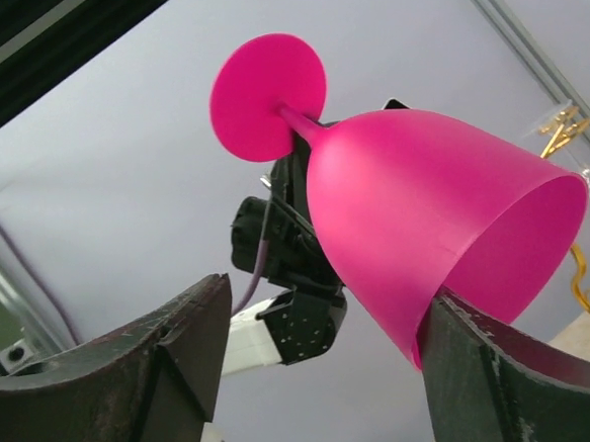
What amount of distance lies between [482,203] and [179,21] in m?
0.841

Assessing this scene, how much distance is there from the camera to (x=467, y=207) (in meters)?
0.120

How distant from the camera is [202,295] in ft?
0.397

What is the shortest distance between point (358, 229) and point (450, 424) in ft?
0.221

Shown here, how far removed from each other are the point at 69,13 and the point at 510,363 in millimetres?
2625

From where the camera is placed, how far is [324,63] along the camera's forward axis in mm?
814

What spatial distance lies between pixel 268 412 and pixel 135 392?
801mm

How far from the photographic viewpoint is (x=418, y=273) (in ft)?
0.414

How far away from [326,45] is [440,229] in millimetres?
766

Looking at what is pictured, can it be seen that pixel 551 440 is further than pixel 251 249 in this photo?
No

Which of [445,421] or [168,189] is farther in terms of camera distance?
[168,189]

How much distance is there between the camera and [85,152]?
0.835 meters

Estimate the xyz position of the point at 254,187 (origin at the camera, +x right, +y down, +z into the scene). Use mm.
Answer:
(-73, -62, 821)

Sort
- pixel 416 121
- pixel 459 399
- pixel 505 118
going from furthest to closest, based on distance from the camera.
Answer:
pixel 505 118 > pixel 416 121 > pixel 459 399

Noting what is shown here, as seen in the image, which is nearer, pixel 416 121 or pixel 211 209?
pixel 416 121

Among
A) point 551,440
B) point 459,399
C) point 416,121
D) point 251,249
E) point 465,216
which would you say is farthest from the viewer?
point 251,249

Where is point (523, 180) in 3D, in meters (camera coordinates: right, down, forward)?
(0.065, -0.012, 0.120)

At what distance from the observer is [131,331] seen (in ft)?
0.315

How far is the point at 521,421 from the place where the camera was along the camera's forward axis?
6.3cm

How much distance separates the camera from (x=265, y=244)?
1.343 ft

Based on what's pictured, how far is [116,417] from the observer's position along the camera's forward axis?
0.071 metres

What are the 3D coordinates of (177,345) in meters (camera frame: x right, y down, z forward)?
(-0.025, 0.027, 0.097)

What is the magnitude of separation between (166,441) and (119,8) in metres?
2.719
